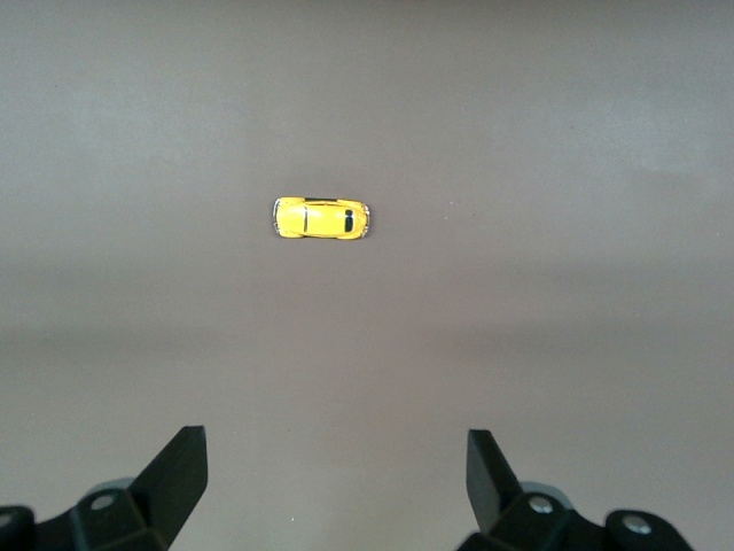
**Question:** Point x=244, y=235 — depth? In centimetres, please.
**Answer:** Maybe 54 cm.

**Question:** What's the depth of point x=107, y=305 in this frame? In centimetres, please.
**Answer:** That's 56 cm.

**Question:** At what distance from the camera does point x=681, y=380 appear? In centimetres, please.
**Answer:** Maybe 59 cm.

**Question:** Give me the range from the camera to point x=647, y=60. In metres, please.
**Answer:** I'd say 0.50 m.

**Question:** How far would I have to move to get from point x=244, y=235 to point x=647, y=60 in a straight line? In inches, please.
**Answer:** Best guess: 20 in.

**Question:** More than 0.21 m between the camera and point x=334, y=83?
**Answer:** yes

